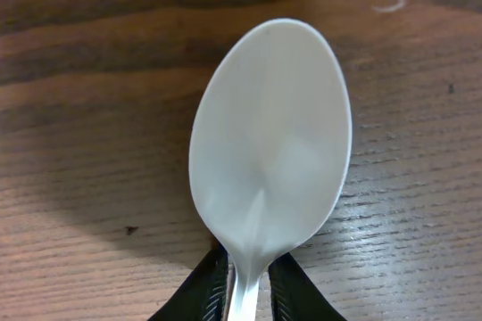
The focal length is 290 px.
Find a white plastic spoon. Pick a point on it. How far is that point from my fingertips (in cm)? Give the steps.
Where the fingertips would meet: pixel (242, 263), depth ≈ 9.5 cm
White plastic spoon: pixel (270, 144), depth ≈ 7.8 cm
Ahead = object depth - fingertip depth = 7.8 - 9.5 = -1.7 cm
Right of the fingertips ≈ 0.8 cm
Down from the fingertips ≈ -3.8 cm
Total distance = √(ahead² + right² + down²) = √((-1.7)² + 0.8² + (-3.8)²) = 4.2 cm
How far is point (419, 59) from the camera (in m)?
0.07
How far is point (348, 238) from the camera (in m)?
0.09
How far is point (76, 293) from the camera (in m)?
0.10
